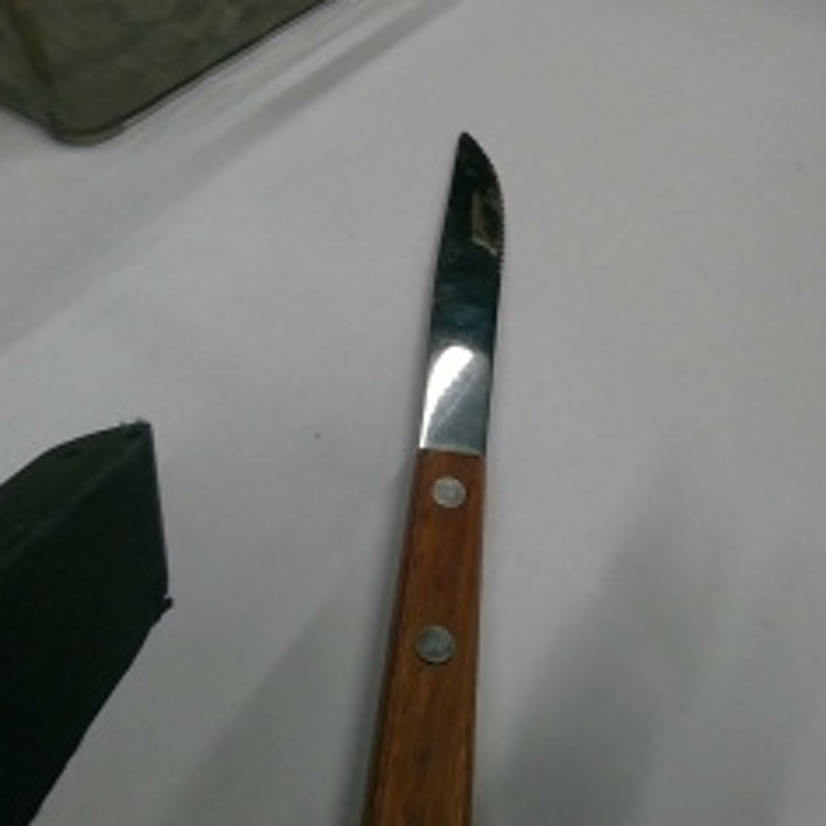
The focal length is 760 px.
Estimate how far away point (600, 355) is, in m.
0.17
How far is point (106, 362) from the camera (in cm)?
15.4
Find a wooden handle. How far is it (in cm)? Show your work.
Location: (428, 701)
Edge pixels: (390, 637), (478, 641)
Apparent size = sqrt((478 - 390)^2 + (641 - 637)^2) = 88 px
Physical size: about 1.4 cm
Depth = focal length * physical size / apparent size = 760 * 1.4 / 88 = 12.1 cm
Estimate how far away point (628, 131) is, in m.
0.22
